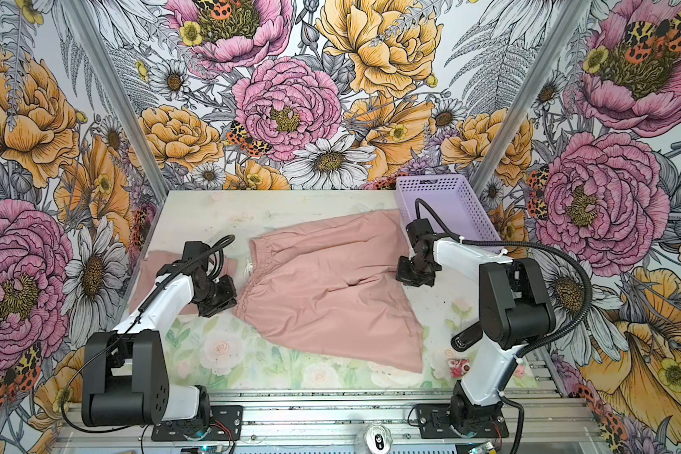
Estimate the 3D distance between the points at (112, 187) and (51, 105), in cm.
27.9
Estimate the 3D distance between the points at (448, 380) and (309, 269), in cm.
45.2
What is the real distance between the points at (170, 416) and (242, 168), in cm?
83.7
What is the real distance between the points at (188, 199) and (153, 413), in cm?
89.3
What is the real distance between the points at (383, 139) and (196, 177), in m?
0.697
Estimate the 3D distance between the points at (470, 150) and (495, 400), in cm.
80.9
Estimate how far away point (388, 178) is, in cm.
123.9
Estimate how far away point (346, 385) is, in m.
0.809
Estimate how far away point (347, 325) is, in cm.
89.2
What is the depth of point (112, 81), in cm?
91.1
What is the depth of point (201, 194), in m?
1.241
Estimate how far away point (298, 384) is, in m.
0.813
